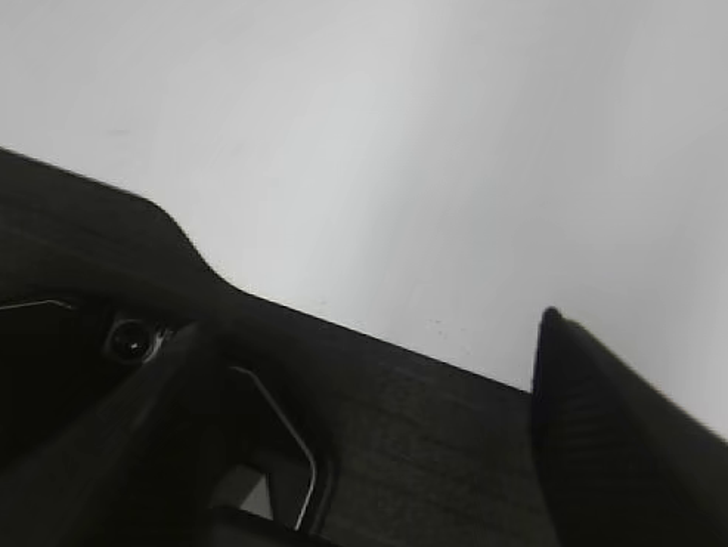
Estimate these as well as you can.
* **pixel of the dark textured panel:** x=55, y=249
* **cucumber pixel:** No cucumber in view.
